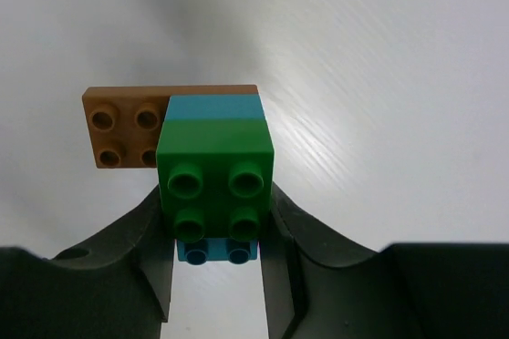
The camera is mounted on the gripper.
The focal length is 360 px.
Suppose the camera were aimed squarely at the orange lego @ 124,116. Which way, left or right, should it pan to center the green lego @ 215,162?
right
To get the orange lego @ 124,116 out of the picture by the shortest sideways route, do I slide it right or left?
left
